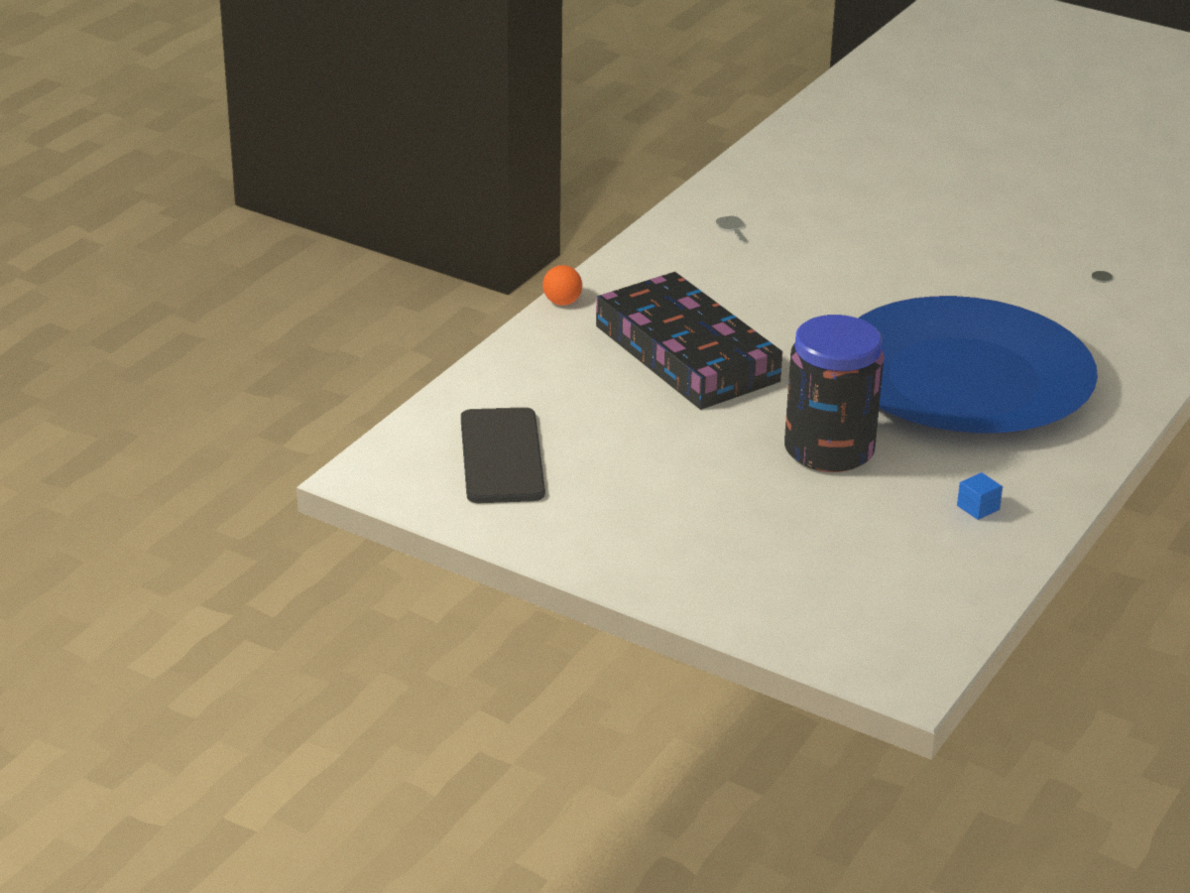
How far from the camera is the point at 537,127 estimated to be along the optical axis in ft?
11.652

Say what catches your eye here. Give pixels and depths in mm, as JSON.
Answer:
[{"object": "phone", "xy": [502, 455], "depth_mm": 2171}, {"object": "plate", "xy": [979, 364], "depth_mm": 2322}]

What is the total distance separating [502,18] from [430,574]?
2.750 ft

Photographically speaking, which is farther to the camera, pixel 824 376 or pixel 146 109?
pixel 146 109

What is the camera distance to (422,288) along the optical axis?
3.651 meters

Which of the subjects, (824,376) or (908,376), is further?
(908,376)

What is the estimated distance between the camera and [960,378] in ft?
7.549

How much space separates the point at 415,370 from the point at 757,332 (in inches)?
48.21

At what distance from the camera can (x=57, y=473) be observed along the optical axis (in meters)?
3.225

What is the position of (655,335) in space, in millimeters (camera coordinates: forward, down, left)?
(2295, -105, -58)

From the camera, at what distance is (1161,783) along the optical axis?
2.746 metres

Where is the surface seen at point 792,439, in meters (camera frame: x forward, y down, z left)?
(2.171, -0.007, -0.178)

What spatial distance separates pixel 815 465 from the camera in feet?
7.103

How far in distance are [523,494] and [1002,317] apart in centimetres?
55.6

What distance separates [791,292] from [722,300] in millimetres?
73

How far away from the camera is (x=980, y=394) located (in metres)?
2.278

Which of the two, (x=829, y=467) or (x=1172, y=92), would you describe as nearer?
(x=829, y=467)

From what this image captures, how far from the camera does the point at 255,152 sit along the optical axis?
3773 mm
